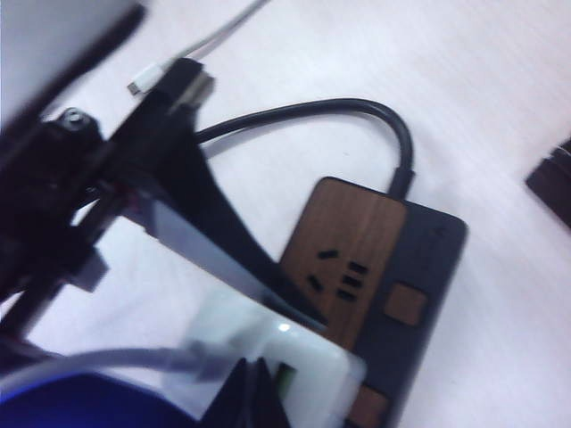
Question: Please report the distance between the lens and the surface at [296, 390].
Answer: Its depth is about 10.2 cm.

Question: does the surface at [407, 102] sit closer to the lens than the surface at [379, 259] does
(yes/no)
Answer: no

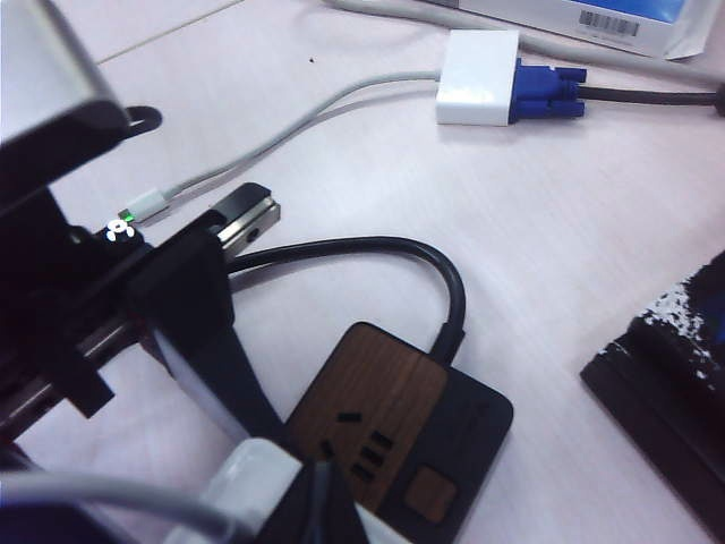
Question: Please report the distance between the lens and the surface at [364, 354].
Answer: Its depth is about 20.5 cm.

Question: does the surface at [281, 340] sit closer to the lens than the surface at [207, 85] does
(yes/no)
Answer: yes

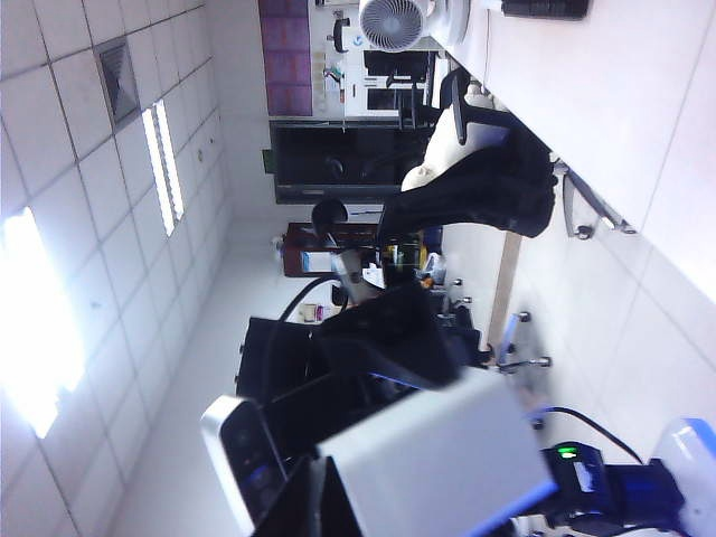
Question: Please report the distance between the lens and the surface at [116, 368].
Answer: Its depth is about 370.5 cm.

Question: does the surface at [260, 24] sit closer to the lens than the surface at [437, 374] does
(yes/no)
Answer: no

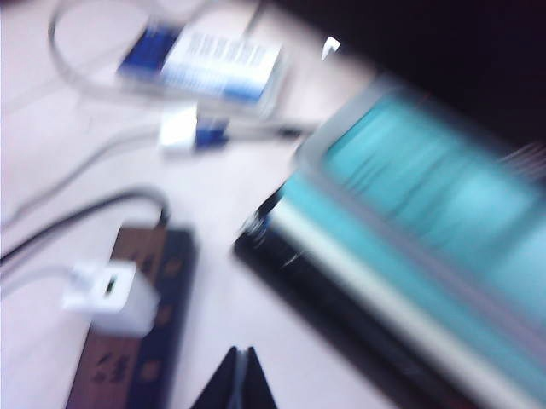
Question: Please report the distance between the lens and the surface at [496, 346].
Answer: Its depth is about 26.5 cm.

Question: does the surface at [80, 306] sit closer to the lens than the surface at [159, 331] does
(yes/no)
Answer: yes

